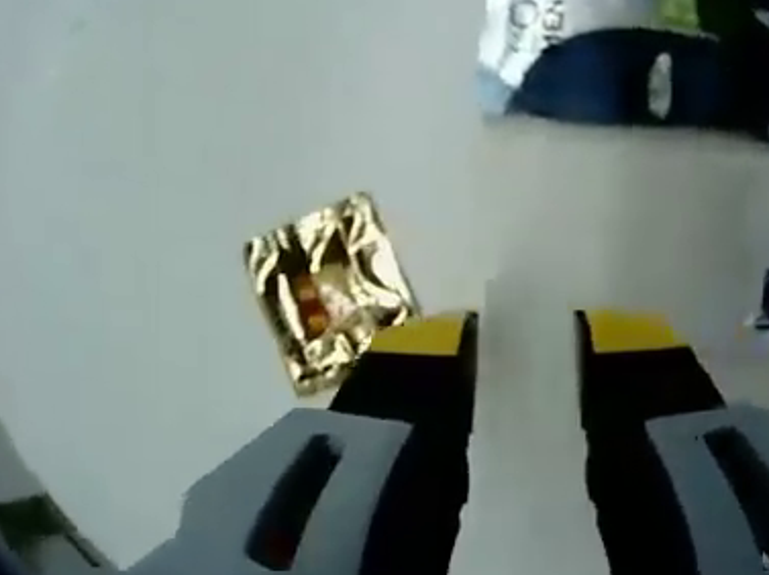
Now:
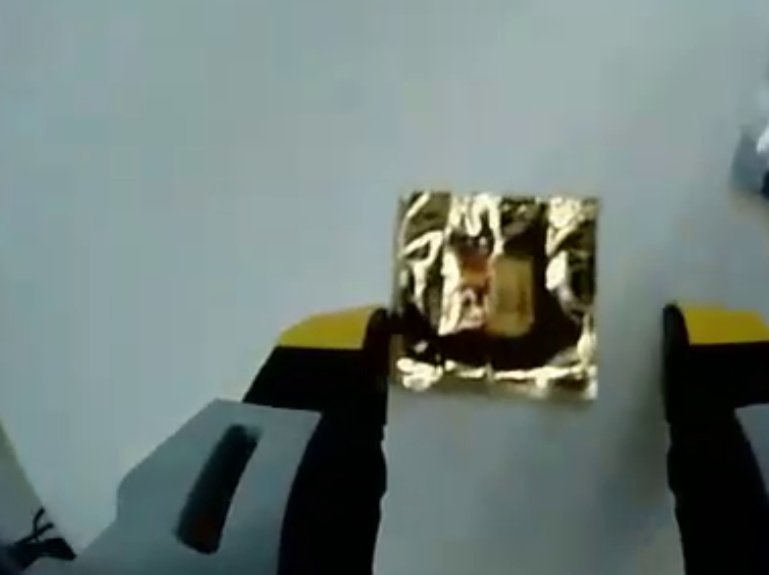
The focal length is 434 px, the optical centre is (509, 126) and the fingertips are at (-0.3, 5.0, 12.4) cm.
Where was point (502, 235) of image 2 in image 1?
[317, 254]
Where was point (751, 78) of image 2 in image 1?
[478, 0]
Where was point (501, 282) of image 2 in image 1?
[326, 287]
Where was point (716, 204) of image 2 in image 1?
[482, 142]
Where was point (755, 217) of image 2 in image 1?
[532, 136]
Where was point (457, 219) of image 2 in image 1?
[279, 254]
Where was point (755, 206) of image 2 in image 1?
[526, 127]
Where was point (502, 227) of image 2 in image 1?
[315, 247]
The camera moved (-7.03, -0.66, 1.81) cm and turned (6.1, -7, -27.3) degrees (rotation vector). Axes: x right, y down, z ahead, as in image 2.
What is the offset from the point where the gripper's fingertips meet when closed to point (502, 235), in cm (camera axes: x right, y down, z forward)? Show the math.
Same point in image 1: (317, 254)
Lens distortion: too large to triangulate
Depth by eye ≈ 13.1 cm
Right of the camera = (x - centre x) × depth / focal length = (502 - 509) × 13.1 / 434 = -0.2 cm
Down from the camera = (y - centre y) × depth / focal length = (235 - 126) × 13.1 / 434 = 3.3 cm
From the fingertips = (right, down, depth) - fingertips = (-0.2, 3.3, 13.1) - (-0.3, 5.0, 12.4) = (0.1, -1.7, 0.7) cm
Between the fingers? maybe
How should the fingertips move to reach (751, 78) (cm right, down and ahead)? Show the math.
Same point in image 1: (478, 0)
Lens distortion: too large to triangulate
Depth by eye ≈ 15.0 cm
Right of the camera ≈ 9.5 cm
Down from the camera ≈ -1.9 cm
From the fingertips = (right, down, depth) - fingertips = (9.5, -1.9, 15.0) - (-0.3, 5.0, 12.4) = (9.8, -6.9, 2.6) cm
Between the fingers? no
